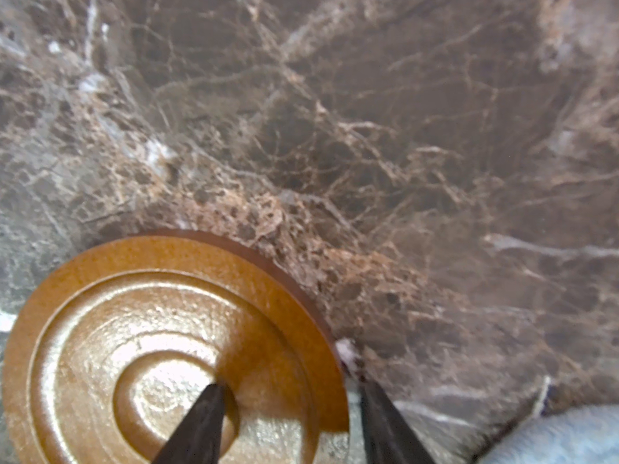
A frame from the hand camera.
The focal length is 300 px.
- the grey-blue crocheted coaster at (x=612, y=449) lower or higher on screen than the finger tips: lower
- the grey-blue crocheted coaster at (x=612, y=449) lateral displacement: 97 millimetres to the right
